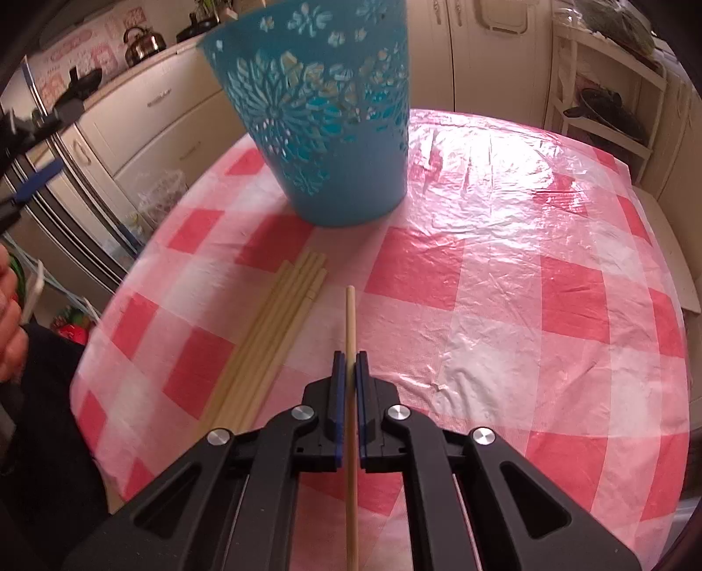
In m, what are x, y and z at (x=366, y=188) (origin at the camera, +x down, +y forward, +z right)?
(-0.069, 0.168, 0.010)

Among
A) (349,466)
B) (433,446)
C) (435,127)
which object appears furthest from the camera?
(435,127)

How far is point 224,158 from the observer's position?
0.993 feet

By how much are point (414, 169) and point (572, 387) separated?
20.9 centimetres

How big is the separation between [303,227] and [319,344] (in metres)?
0.099

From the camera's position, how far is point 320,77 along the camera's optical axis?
9.6 cm

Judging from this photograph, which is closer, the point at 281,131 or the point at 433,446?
the point at 433,446

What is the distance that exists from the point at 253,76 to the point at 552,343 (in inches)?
8.35

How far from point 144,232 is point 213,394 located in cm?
93.7

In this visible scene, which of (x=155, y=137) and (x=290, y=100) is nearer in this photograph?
(x=290, y=100)

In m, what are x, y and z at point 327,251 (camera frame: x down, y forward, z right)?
(-0.030, 0.187, -0.016)

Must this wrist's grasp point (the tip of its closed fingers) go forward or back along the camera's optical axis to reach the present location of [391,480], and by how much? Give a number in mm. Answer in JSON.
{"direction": "back", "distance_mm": 25}

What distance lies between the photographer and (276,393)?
13.9 centimetres

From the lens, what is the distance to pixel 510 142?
0.721 ft

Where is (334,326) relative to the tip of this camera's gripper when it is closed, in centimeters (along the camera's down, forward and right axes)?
(-1.8, 2.6, -1.1)

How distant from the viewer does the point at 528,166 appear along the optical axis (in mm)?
197

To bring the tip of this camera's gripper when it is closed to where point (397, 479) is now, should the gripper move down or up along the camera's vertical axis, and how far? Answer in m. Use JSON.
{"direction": "down", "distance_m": 0.050}

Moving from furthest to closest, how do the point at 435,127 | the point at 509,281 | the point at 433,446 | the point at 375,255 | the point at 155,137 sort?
the point at 155,137 > the point at 435,127 > the point at 375,255 > the point at 509,281 > the point at 433,446

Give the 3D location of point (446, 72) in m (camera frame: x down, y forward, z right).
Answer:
(-0.816, 0.697, 0.353)

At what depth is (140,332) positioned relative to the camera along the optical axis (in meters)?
0.181

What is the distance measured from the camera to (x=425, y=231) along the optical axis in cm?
17.9

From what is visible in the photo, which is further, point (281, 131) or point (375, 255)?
point (375, 255)

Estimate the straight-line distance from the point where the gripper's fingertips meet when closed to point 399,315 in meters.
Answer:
0.042

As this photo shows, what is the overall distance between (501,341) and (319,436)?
0.358ft

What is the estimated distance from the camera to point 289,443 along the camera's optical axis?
0.064 metres

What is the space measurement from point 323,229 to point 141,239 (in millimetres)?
900

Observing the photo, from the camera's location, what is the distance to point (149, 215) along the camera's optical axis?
735 mm
